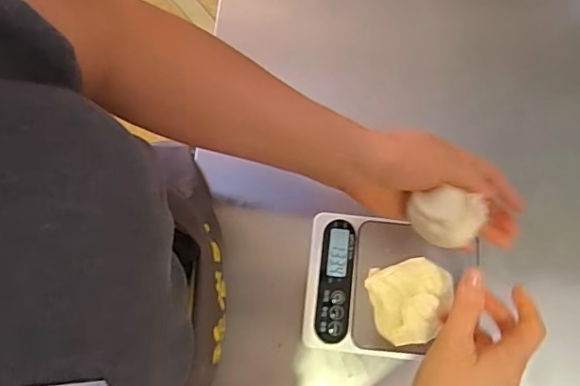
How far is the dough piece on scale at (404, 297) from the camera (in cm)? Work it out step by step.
Opposite edges: (409, 259), (409, 347)
Actual size: about 8.4 cm
Size in the image = 347 - 259 = 88 px
Focal length: about 510 px
Distance from the camera = focal length * actual size / size in the image = 510 * 8.4 / 88 = 48.7 cm
